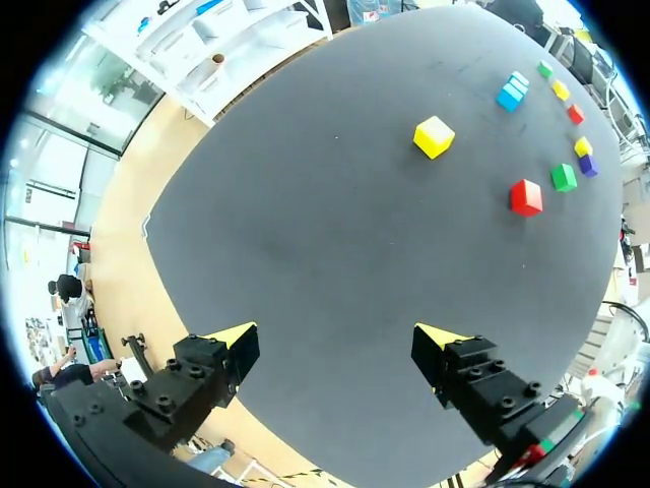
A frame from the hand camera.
Input: If you stretched a string from the counter at [335, 234] straight to the point at [452, 320], how long would it be in mm?
Output: 148 mm
Input: What distance is there between the point at [431, 411] and the point at [358, 333] in mm?
Output: 136 mm
Input: Given the counter at [335, 234] and the point at [179, 250], return the one closer to the camera.
Output: the counter at [335, 234]
Input: Does the gap between the lens and the point at [176, 218] exceed 110 mm?
Output: yes
Input: Which has the larger depth value, the point at [265, 166] or the point at [358, 333]?
Output: the point at [265, 166]
